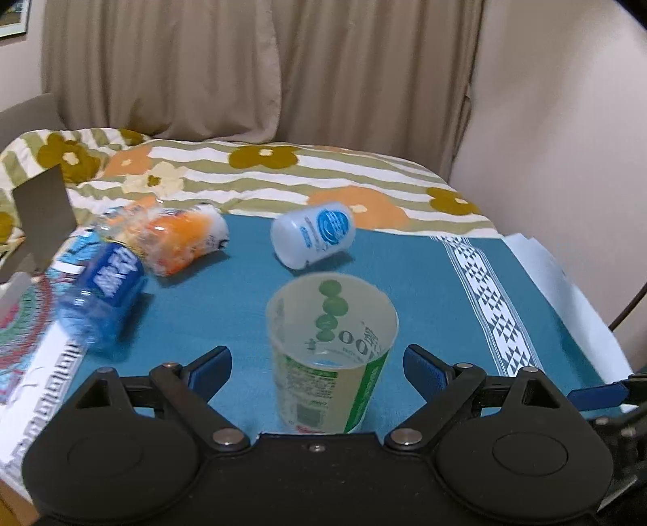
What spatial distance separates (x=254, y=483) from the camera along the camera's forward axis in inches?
1.87

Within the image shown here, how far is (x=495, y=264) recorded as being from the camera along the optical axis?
0.39 m

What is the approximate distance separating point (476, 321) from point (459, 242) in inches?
7.66

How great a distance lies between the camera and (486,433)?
5.6 centimetres

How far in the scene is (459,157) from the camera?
1257 mm

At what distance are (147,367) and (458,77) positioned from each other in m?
1.58

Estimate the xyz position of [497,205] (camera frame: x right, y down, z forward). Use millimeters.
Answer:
(716, -302, 1017)

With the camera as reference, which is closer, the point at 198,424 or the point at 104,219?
the point at 198,424

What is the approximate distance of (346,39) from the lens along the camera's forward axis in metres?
1.03

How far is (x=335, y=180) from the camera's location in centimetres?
95.7

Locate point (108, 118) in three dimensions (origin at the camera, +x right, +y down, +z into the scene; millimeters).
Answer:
(-1085, -849, 1119)

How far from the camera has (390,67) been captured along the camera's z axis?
3.659ft

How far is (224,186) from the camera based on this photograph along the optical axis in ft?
2.88

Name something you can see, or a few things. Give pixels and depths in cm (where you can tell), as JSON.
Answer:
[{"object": "translucent plastic cup", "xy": [329, 355]}, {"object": "blue-labelled bottle", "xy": [104, 292], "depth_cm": 19.7}, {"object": "orange clear cup", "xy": [182, 239]}, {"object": "floral striped blanket", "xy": [282, 174], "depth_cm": 95.1}, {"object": "blue cloth", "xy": [425, 292], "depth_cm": 32.7}]

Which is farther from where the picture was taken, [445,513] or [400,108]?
[400,108]

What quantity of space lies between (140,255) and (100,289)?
83 millimetres

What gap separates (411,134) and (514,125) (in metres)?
0.58

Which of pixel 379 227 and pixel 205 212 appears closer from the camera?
pixel 205 212
